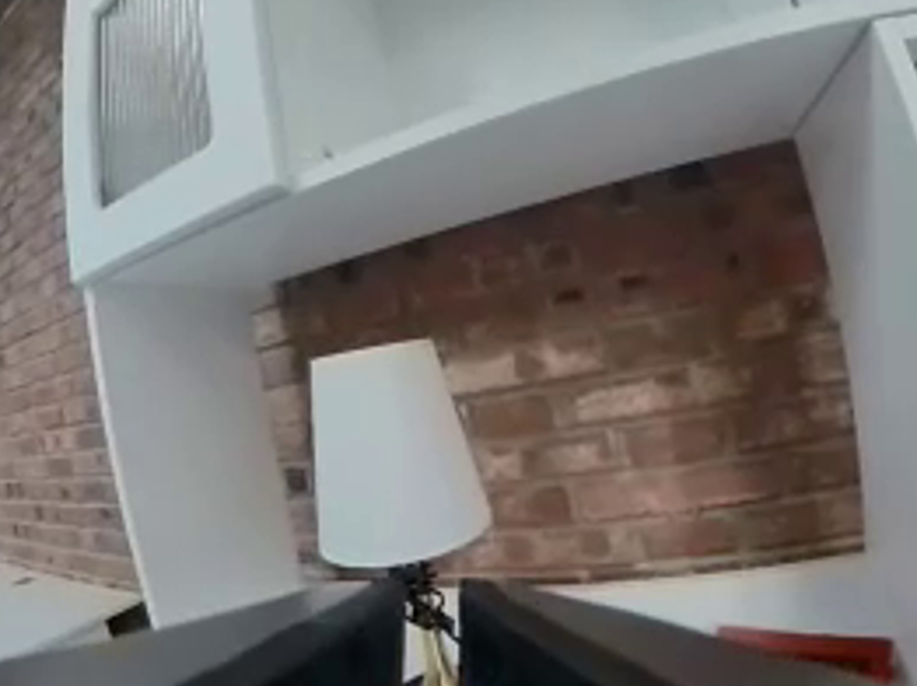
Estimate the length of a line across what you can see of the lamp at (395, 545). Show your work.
Actual size ≈ 12.6 cm
Edges: (323, 550), (474, 541)
Size in the image = sqrt((474 - 323)^2 + (550 - 541)^2) = 151 px
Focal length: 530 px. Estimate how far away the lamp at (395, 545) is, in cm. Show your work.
Depth = focal length * actual size / size in the image = 530 * 12.6 / 151 = 44.2 cm
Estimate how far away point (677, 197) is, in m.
0.56
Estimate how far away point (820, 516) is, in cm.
49.9
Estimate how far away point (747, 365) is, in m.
0.54
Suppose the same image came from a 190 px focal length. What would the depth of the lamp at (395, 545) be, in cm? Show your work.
Depth = focal length * actual size / size in the image = 190 * 12.6 / 151 = 15.9 cm
